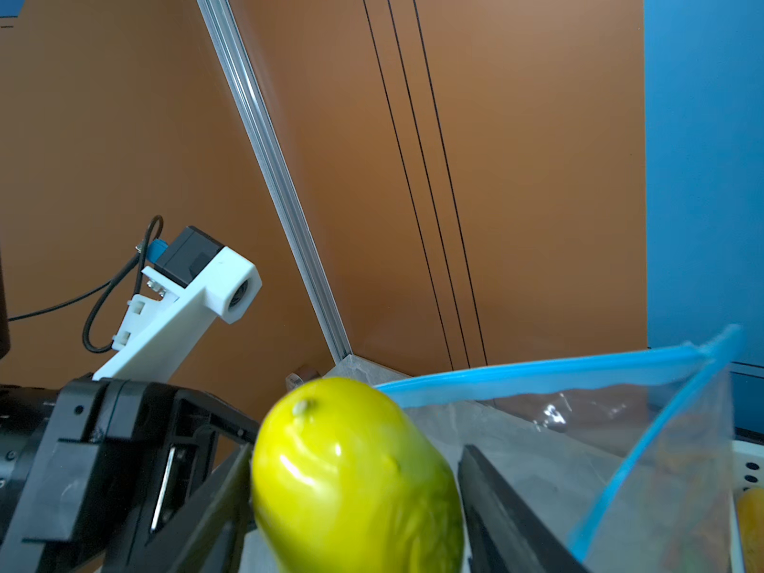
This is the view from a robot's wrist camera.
Query: Depth estimate for the mango @ x=353, y=485, please. Give it in inches. Number only.
Result: 2.9
